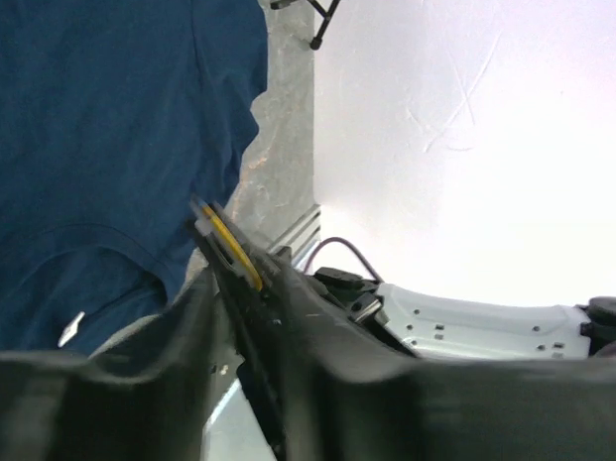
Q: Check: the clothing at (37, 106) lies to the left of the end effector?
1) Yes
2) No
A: 1
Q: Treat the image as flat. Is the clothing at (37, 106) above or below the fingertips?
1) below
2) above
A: 2
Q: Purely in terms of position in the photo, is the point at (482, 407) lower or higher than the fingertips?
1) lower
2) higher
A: 1
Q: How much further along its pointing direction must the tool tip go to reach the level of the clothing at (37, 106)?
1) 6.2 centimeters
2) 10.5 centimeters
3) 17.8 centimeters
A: 2
